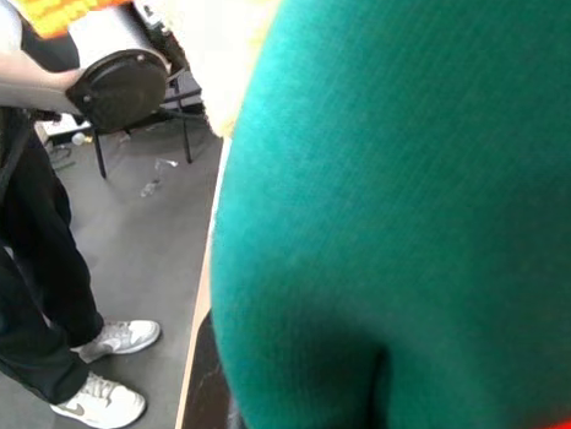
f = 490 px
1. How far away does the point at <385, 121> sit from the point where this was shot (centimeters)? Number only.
4.8
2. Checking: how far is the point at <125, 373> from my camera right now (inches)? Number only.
48.4
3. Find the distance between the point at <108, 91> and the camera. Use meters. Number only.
0.269
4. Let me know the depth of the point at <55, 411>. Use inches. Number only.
44.3
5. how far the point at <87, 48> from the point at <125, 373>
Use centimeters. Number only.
112.5
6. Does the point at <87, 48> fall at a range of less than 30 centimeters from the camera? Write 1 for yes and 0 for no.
1
